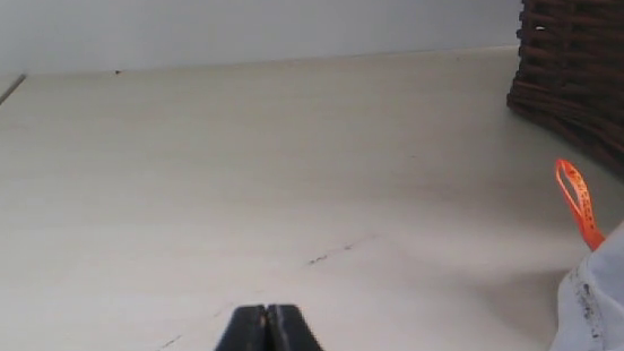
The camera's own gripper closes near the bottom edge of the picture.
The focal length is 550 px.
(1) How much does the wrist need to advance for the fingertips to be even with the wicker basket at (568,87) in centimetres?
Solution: 35.4 centimeters
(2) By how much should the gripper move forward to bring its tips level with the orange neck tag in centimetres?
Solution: 20.1 centimeters
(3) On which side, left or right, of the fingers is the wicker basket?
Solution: Right
